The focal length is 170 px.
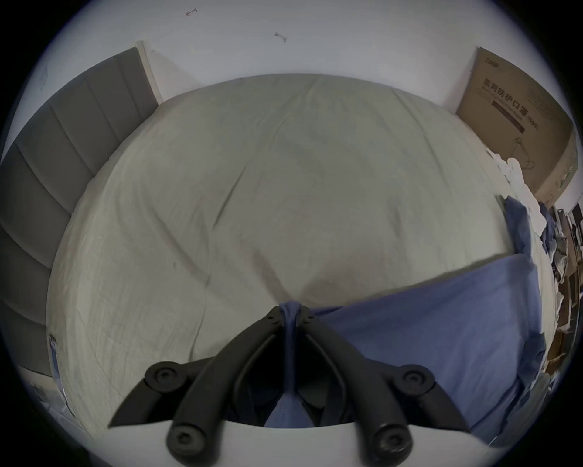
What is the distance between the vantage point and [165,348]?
100 millimetres

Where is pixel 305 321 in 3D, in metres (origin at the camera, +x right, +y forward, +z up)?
(0.007, 0.085, -0.046)

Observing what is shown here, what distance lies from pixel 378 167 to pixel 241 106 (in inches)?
12.04

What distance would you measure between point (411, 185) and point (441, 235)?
2.86 inches

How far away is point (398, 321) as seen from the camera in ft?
0.379

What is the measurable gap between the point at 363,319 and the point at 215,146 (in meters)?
0.279

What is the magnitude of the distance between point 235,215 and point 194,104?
47.2 centimetres

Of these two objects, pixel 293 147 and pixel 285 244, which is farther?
pixel 293 147

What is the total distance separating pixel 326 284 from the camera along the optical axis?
0.420 ft

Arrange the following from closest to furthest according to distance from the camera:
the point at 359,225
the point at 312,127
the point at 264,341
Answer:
the point at 264,341, the point at 359,225, the point at 312,127

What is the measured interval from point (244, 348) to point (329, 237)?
0.109m

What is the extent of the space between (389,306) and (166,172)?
31.3 cm

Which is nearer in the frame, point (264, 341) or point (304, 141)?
point (264, 341)

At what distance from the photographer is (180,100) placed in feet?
1.386

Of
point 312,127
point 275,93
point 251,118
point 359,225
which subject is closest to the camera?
point 359,225

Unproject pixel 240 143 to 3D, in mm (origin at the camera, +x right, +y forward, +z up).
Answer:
(-72, 217, 130)

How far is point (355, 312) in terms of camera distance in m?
0.118

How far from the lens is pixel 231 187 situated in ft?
0.576

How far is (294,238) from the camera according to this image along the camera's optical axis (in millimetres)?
146

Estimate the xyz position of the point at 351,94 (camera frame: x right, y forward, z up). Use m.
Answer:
(0.155, 0.335, 0.364)

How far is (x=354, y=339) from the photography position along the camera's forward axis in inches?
4.49

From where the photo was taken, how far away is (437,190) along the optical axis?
0.175 meters

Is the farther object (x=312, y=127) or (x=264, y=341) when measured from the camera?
(x=312, y=127)
